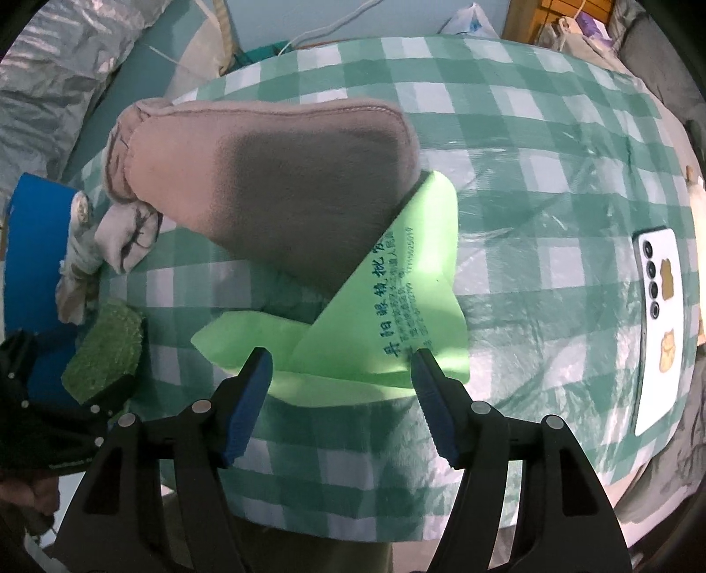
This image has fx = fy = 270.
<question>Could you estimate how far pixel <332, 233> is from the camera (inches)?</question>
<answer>5.1 inches</answer>
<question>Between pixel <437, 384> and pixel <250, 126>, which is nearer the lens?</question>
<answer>pixel <437, 384></answer>
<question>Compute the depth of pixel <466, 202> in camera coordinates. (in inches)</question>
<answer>5.4 inches</answer>
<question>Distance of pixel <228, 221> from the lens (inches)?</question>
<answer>4.9 inches</answer>
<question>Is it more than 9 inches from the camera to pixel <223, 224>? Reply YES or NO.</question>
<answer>NO</answer>
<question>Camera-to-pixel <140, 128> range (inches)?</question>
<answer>4.8 inches</answer>
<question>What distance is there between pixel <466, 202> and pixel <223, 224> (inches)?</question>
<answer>5.2 inches</answer>
